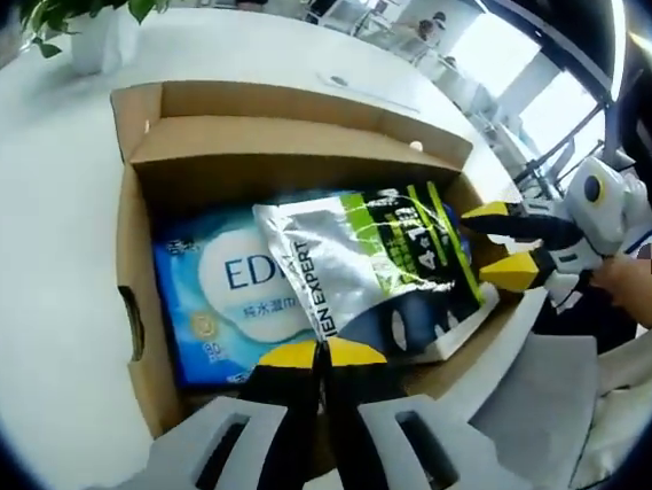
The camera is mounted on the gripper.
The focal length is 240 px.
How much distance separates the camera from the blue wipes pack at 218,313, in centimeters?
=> about 13.0 cm
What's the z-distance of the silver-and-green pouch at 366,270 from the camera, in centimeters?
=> about 15.0 cm
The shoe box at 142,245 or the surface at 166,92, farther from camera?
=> the surface at 166,92
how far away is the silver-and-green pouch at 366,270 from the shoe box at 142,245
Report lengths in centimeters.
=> about 13.0 cm
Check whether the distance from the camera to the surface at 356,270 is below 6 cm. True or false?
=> false
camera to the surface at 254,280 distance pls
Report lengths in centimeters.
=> about 14.2 cm
